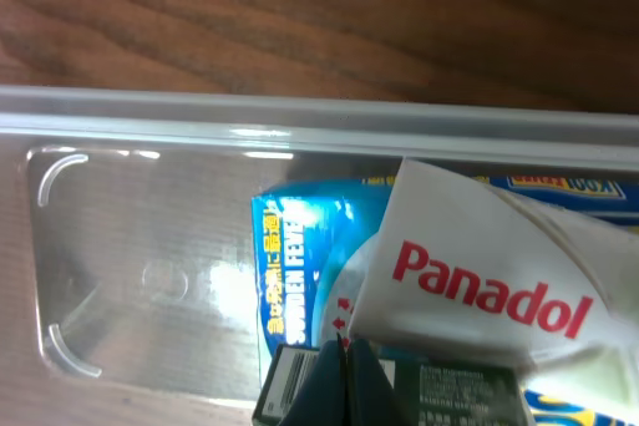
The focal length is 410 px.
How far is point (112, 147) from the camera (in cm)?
16.4
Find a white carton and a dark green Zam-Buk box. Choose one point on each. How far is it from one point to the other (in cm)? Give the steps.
White carton: pixel (511, 282), depth ≈ 10.4 cm
Dark green Zam-Buk box: pixel (461, 399), depth ≈ 10.1 cm
Gap in the image plane ≈ 3.2 cm
Depth gap = 10.4 - 10.1 = 0.3 cm
Distance = √(gap in the image plane² + depth gap²) = √(3.2² + 0.3²) = 3.2 cm
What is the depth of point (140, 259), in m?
0.172
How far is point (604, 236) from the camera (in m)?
0.101
